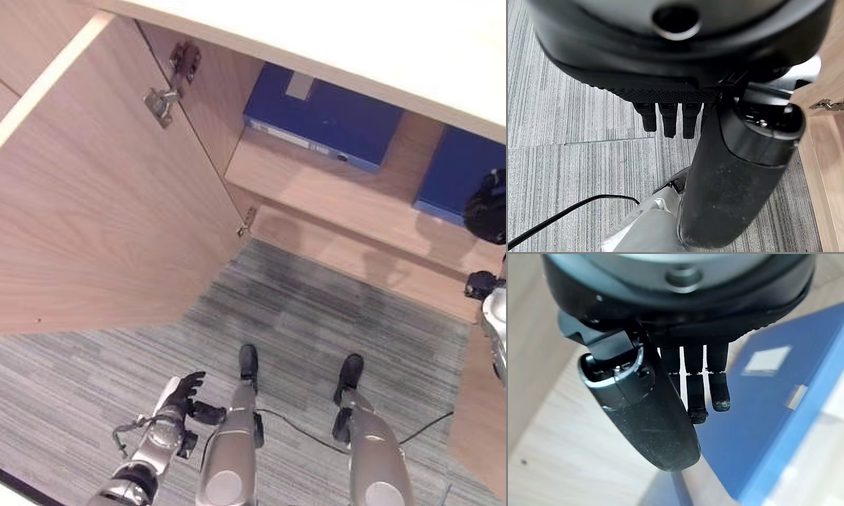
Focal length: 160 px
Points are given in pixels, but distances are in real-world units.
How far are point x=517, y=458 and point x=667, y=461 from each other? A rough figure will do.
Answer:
17 in
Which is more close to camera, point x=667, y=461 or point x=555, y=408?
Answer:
point x=667, y=461
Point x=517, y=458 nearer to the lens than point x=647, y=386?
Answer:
nope
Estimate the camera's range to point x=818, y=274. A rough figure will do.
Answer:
11 in
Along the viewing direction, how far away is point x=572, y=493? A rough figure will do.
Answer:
15 in
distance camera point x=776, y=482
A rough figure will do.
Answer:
7 in
